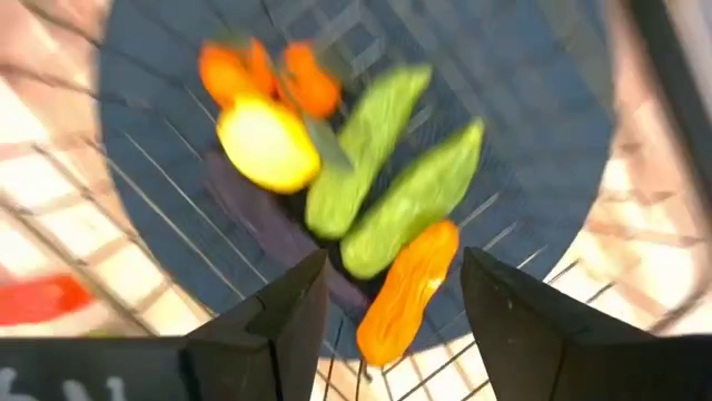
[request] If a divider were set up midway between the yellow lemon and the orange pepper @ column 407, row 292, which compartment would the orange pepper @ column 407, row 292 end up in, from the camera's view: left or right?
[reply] right
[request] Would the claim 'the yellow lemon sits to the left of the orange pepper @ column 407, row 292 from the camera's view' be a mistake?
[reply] no
